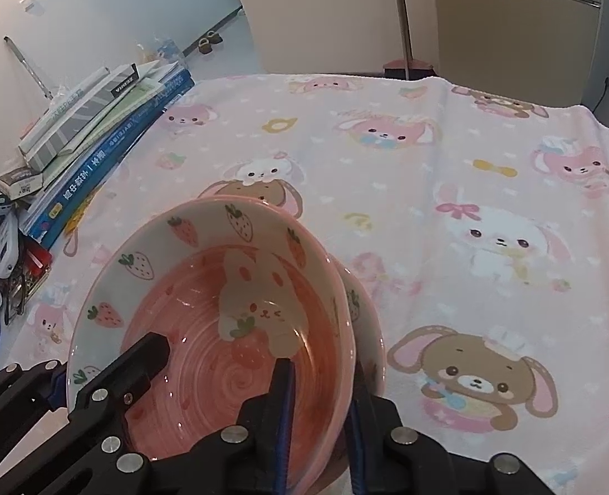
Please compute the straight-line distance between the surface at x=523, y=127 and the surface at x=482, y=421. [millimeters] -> 246mm or so.
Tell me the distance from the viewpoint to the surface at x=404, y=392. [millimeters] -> It's 156mm away.
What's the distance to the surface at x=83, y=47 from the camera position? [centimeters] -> Its depth is about 167.9cm.
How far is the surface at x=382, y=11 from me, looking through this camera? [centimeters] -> 118.0cm from the camera.
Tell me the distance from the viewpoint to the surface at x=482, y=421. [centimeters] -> It's about 13.7cm away.
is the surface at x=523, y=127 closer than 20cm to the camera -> no
